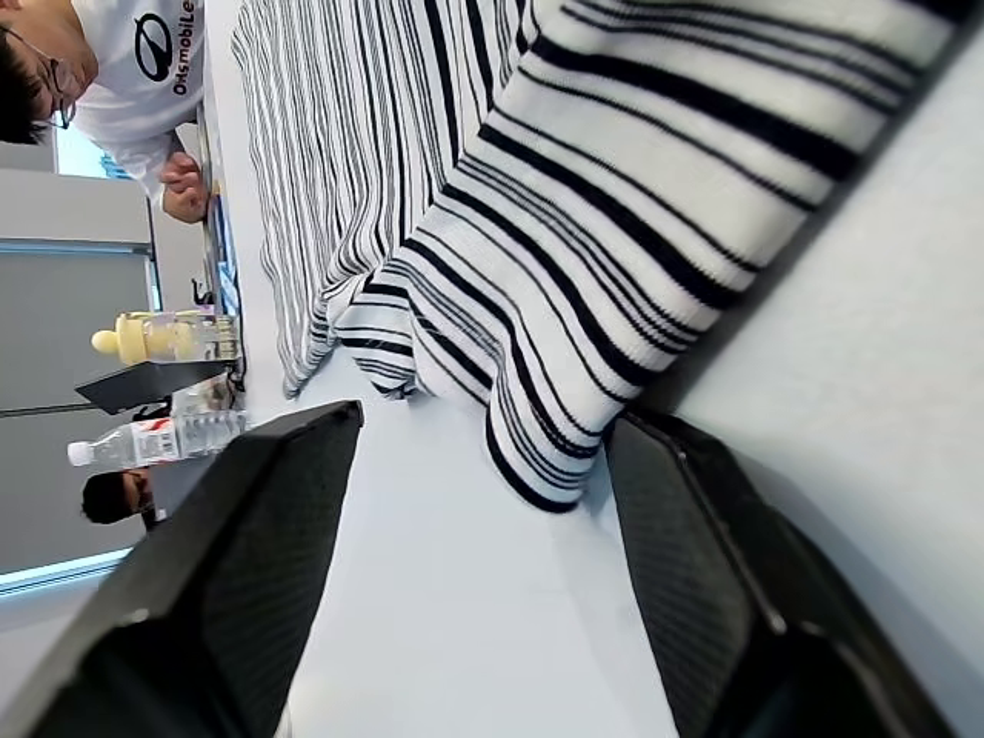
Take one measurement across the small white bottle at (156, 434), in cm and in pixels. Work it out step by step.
Physical size ≈ 6.1 cm
Opposite edges: (154, 420), (160, 461)
Size in the image = √((160 − 154)² + (461 − 420)²) = 41 px
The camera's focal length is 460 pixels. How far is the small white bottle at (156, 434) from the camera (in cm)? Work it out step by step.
Depth = focal length × physical size ÷ size in the image = 460 × 6.1 ÷ 41 = 68.4 cm
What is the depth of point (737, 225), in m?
0.070
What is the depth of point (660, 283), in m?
0.077
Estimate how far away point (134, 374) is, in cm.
76.4
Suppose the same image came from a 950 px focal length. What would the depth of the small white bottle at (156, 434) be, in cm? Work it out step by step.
Depth = focal length × physical size ÷ size in the image = 950 × 6.1 ÷ 41 = 141.3 cm
